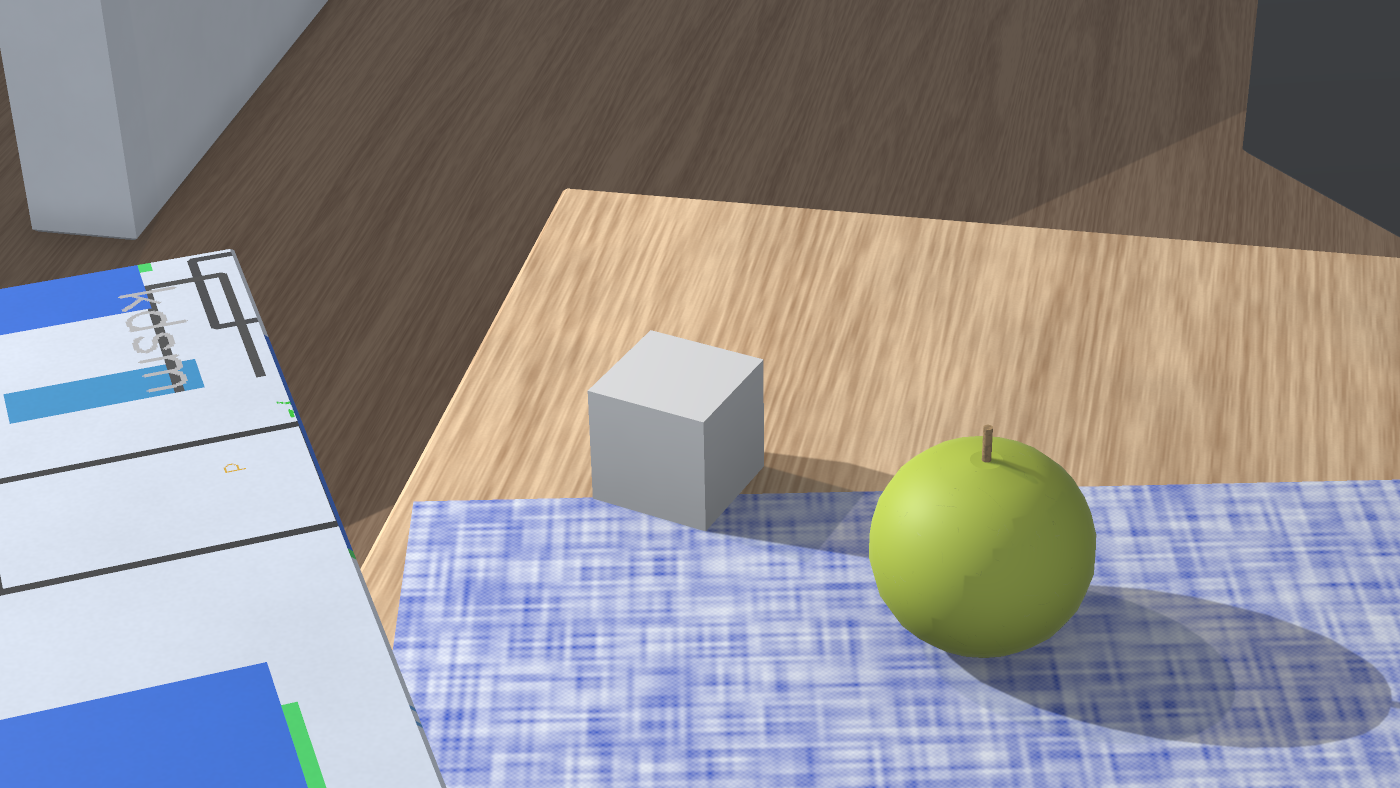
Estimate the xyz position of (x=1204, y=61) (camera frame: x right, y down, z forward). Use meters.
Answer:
(0.494, -0.326, 2.541)

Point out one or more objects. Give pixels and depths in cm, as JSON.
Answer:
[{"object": "block", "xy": [677, 429], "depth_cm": 73.3}]

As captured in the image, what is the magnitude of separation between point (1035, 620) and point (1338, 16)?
0.171 metres

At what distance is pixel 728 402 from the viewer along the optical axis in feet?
2.427

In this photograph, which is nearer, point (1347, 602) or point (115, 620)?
point (115, 620)

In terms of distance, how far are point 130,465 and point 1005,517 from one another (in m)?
0.315

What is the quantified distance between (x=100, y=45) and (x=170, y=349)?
181.5 cm

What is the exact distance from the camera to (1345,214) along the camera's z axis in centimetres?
227.4

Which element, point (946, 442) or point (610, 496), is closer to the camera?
point (946, 442)

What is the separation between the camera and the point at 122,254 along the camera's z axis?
2.252 metres

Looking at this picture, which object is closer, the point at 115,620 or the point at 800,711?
the point at 115,620

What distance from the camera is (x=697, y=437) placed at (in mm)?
731

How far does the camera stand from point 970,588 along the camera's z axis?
66.4cm

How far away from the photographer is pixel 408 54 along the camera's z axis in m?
2.588

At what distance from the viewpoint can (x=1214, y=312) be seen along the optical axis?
0.848 m

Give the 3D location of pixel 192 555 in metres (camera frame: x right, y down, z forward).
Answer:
(-0.074, 0.023, 0.377)

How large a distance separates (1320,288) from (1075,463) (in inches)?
5.43

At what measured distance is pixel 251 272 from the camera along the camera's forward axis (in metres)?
2.221
